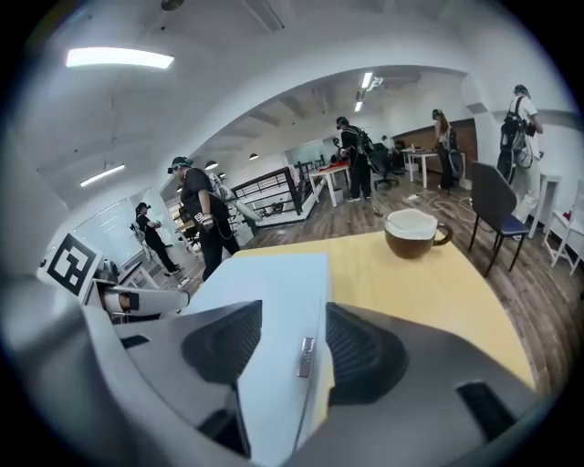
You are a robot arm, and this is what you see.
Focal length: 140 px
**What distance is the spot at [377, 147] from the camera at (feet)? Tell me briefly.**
10.5 ft from the camera.

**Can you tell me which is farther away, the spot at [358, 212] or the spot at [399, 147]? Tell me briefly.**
Farther: the spot at [399, 147]

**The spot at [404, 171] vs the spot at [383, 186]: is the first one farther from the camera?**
yes

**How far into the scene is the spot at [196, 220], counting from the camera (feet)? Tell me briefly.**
Around 3.9 ft.

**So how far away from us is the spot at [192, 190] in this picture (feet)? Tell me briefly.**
3.7 ft or so.

